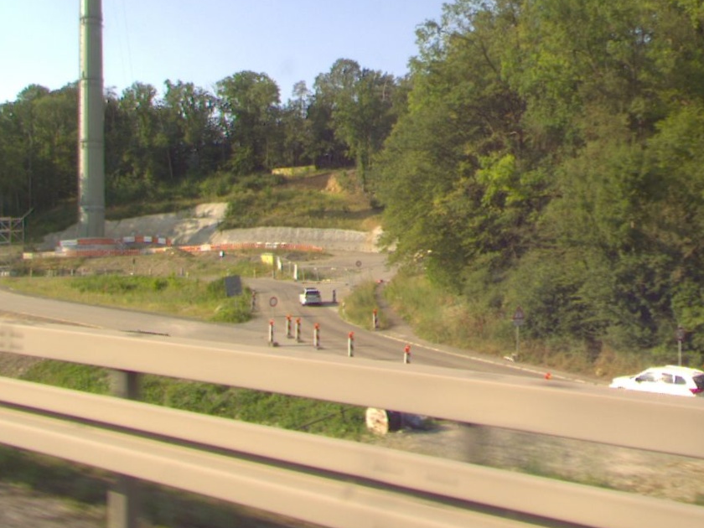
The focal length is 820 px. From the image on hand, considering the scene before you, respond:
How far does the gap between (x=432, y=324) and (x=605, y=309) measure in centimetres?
1716

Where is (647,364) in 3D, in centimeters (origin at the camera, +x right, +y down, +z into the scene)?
(1417, 467, 3844)

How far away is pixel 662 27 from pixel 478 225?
17.0 meters

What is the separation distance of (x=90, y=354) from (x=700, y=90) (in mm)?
39734

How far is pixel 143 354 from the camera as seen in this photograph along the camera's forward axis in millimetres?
51455

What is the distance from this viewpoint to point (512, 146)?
53.0 metres

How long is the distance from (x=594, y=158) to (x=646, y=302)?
9069 mm

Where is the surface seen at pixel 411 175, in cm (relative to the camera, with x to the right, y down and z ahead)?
(465, -645, 6238)

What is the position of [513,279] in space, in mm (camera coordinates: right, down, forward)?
(9114, 892, 45844)

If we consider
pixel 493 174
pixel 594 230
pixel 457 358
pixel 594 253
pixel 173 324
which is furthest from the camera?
pixel 173 324

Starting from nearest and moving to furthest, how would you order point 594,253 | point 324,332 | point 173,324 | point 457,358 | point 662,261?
point 662,261 < point 594,253 < point 457,358 < point 324,332 < point 173,324

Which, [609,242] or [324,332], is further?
[324,332]

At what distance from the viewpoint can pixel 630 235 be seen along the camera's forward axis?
3662cm

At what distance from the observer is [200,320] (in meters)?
65.8

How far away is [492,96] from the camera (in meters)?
55.6

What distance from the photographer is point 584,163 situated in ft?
145

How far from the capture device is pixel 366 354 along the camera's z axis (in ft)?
159

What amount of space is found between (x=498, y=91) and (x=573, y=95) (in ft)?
20.2

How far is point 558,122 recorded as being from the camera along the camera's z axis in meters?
48.1

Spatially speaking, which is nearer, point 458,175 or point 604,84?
point 604,84

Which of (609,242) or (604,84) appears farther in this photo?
(604,84)

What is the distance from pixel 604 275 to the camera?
1520 inches

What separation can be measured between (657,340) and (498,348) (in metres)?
11.0
